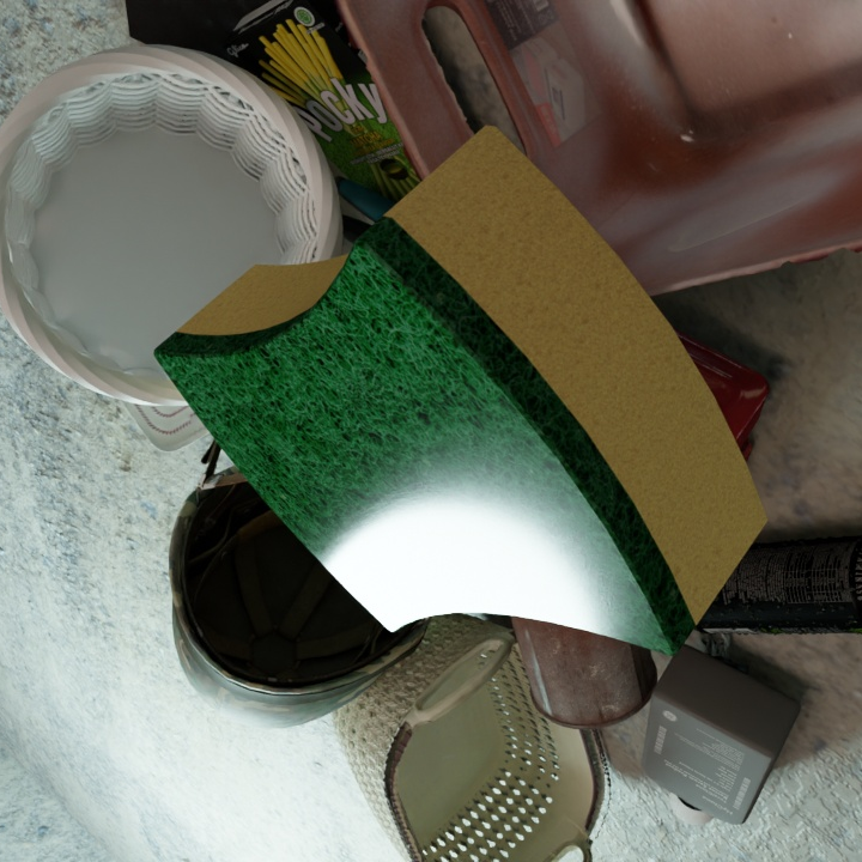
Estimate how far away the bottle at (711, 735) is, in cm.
75.6
